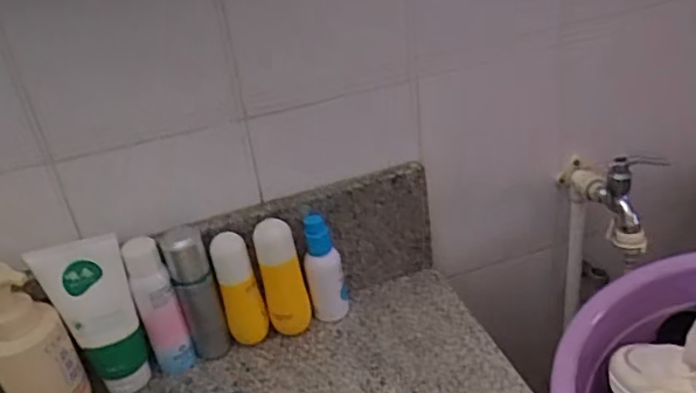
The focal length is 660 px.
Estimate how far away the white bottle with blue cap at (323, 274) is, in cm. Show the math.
Endpoints: (311, 213), (335, 321)
Actual size ≈ 13.2 cm
Apparent size = √((335 − 311)² + (321 − 213)²) = 111 px
Distance from the camera = focal length × actual size ÷ apparent size = 660 × 13.2 ÷ 111 = 78.5 cm
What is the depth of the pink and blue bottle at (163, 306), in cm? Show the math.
Endpoints: (134, 237), (181, 371)
Actual size ≈ 15.8 cm
Apparent size = √((181 − 134)² + (371 − 237)²) = 142 px
Distance from the camera = focal length × actual size ÷ apparent size = 660 × 15.8 ÷ 142 = 73.4 cm
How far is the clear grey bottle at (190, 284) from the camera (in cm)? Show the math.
Endpoints: (176, 227), (219, 357)
Actual size ≈ 15.5 cm
Apparent size = √((219 − 176)² + (357 − 227)²) = 137 px
Distance from the camera = focal length × actual size ÷ apparent size = 660 × 15.5 ÷ 137 = 74.7 cm
